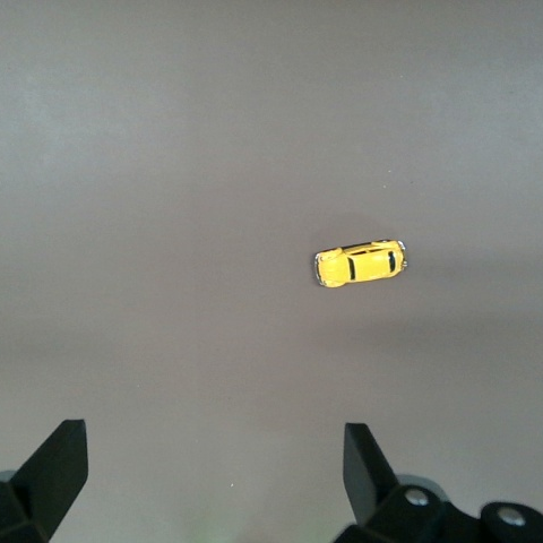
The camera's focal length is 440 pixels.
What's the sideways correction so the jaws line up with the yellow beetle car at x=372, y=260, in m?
right: 0.165 metres
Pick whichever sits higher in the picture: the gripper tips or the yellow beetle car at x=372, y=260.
the yellow beetle car at x=372, y=260
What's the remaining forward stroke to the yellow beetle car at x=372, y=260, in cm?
37.1 centimetres
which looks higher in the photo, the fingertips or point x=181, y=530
the fingertips
